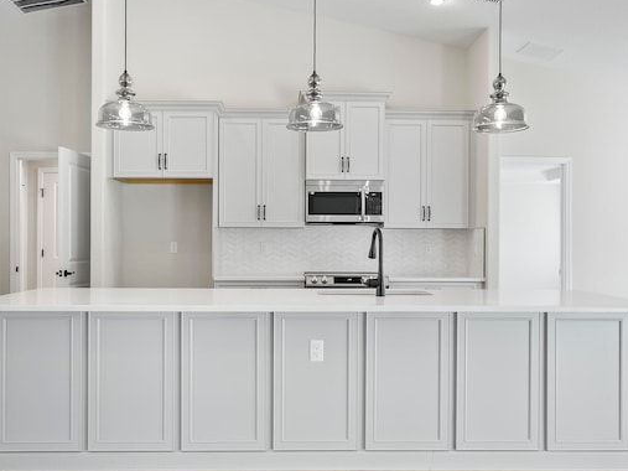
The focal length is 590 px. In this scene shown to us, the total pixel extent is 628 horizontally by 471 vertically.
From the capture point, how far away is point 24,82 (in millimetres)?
5625

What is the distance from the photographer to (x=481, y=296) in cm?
339

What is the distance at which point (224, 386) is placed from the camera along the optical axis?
308 cm

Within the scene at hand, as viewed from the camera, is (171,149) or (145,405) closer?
(145,405)

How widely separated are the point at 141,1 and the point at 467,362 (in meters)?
4.72

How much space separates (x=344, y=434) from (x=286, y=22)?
423 centimetres

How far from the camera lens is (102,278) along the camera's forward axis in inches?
202

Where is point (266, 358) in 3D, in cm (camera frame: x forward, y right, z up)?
(309, -25, -65)

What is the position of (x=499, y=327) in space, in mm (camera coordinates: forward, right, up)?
(3149, 984, -489)

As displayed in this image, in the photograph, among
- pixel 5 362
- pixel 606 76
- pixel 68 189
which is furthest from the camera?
pixel 606 76

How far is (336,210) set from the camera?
5.46m

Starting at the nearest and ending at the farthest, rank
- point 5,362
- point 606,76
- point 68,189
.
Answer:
point 5,362 → point 68,189 → point 606,76

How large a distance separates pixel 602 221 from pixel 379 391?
3915 mm

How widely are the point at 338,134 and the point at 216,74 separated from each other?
143 cm

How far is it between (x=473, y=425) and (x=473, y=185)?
2962mm

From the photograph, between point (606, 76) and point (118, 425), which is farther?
point (606, 76)

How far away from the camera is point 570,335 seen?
3156 millimetres

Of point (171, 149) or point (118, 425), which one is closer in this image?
point (118, 425)

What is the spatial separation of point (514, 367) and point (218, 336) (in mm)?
1575

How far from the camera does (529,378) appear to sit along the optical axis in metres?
3.15

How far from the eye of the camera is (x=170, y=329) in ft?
10.0

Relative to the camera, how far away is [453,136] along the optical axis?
563 cm

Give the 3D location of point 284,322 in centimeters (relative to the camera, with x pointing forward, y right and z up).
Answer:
(310, -16, -46)
